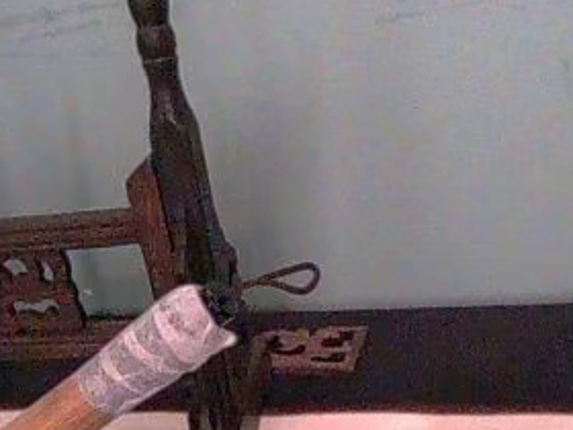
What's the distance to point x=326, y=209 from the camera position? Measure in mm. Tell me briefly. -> The depth is 395 mm.
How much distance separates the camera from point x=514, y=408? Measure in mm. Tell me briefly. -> 311 mm, roughly.
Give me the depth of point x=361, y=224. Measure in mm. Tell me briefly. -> 394 mm, roughly.
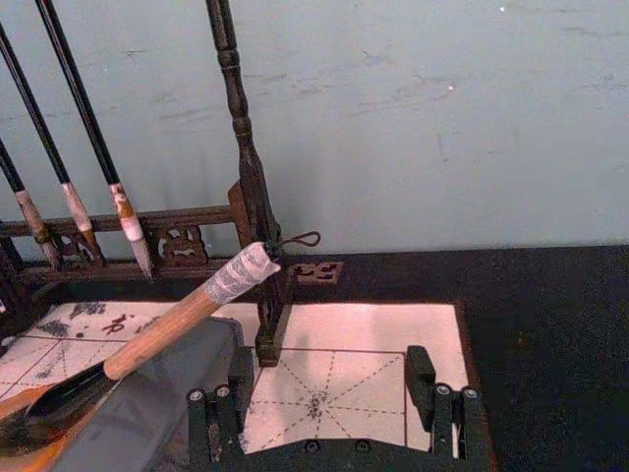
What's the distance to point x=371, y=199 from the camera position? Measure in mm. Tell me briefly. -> The depth is 380 mm.
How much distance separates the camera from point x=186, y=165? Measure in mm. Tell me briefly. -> 403 mm, roughly.
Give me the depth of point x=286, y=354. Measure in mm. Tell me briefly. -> 290 mm, roughly.
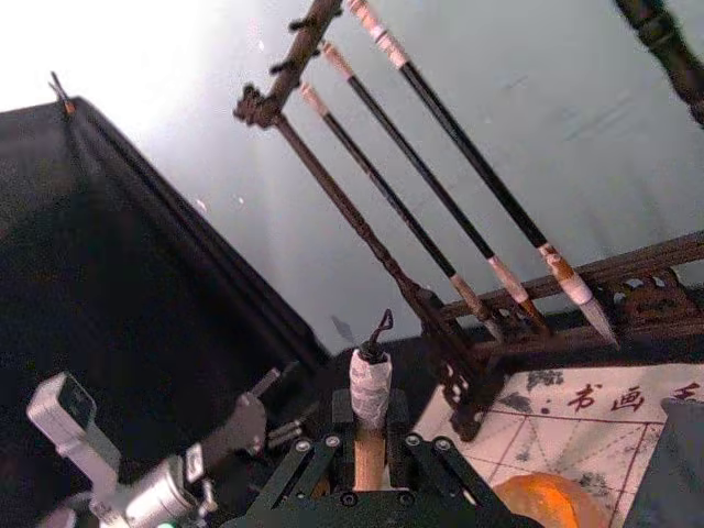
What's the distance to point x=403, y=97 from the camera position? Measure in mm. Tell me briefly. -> The depth is 420 mm.
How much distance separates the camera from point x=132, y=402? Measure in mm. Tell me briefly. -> 880 mm, roughly.
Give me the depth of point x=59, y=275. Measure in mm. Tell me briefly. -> 887 mm, roughly.
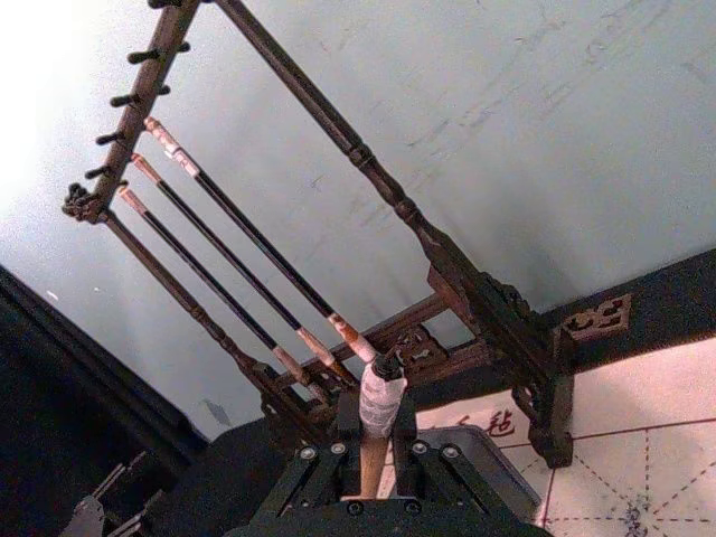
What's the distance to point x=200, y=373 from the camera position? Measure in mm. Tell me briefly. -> The depth is 807 mm.
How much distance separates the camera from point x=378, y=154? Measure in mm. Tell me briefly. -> 375 mm, roughly.
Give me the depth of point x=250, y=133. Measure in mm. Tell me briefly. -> 423 mm, roughly.
